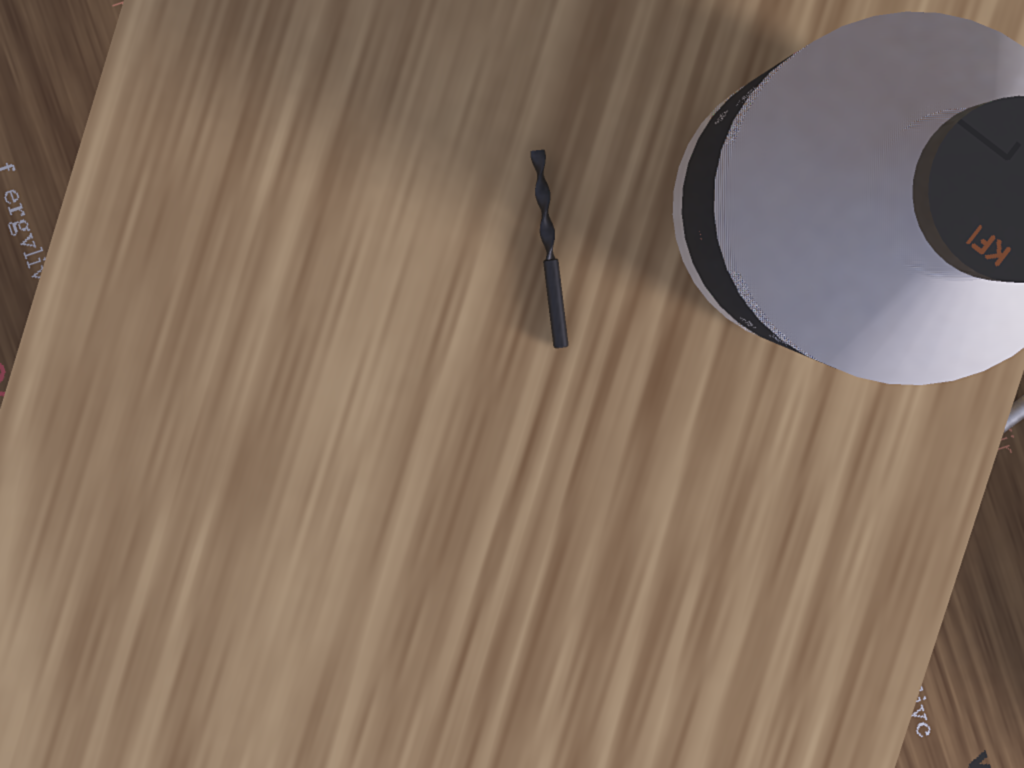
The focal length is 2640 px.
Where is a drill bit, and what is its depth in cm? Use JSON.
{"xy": [550, 257], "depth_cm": 72.0}
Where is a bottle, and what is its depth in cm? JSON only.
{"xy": [869, 200], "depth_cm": 48.6}
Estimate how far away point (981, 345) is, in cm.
52.4
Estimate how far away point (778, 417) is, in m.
0.727
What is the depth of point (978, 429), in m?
0.727
